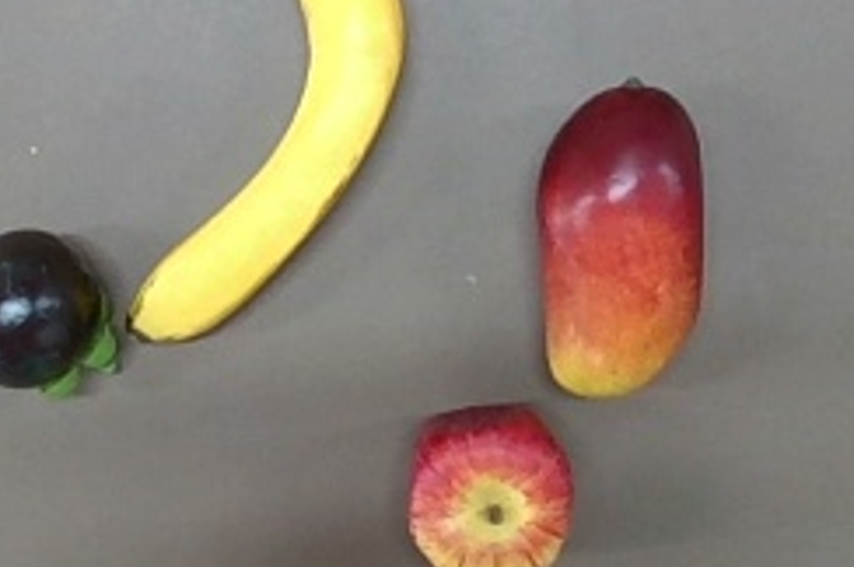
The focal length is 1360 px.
max dimension of the plain red fruit located at (617,183): 12 cm
true width of the plain red fruit located at (617,183): 6 cm
the plain red fruit located at (617,183) depth value: 49 cm
the banana camera range: 53 cm
true distance the banana located at (222,267) to the plain red fruit located at (617,183): 15 cm
